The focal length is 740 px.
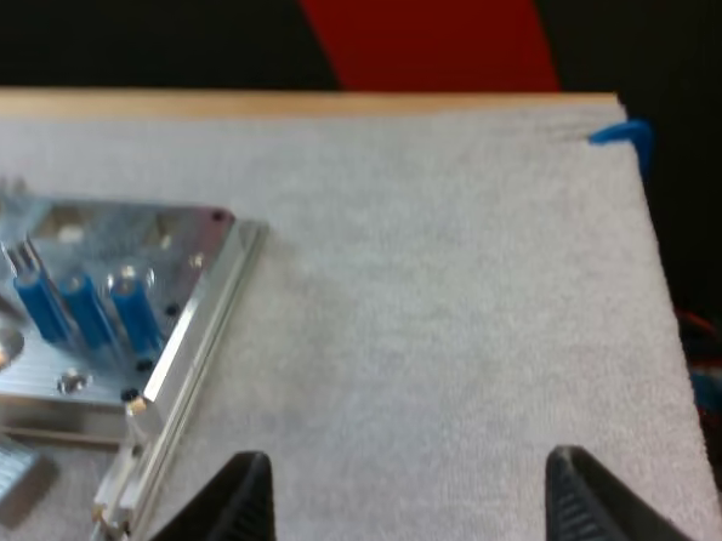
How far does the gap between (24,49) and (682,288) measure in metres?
1.17

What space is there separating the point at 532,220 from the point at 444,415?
20.9 cm

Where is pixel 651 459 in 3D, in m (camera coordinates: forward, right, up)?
(0.439, 0.173, -0.113)

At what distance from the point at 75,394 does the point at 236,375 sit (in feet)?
0.36

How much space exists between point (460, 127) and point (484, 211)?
12.7 centimetres

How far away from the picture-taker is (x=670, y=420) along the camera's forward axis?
0.46m

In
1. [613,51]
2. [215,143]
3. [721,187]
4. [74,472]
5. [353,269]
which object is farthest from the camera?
[721,187]

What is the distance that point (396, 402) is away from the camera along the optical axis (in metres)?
0.48

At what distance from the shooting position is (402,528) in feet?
1.38

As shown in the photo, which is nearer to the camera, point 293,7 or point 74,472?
point 74,472

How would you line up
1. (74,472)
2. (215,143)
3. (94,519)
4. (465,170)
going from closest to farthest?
(94,519) < (74,472) < (465,170) < (215,143)

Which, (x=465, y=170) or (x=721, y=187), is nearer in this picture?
(x=465, y=170)

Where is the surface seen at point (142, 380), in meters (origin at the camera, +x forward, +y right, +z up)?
(0.441, -0.130, -0.065)

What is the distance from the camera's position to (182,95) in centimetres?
78.7

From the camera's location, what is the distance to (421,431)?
46.7 centimetres

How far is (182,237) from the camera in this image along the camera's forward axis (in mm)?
535

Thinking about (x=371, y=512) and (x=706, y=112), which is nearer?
(x=371, y=512)

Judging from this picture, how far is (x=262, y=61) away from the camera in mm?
1113

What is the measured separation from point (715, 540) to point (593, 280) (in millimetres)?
207

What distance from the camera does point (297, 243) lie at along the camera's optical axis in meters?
0.61

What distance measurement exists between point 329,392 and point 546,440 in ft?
0.47

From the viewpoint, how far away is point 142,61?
1.14 m

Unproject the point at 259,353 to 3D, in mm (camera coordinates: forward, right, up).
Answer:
(526, -73, -59)
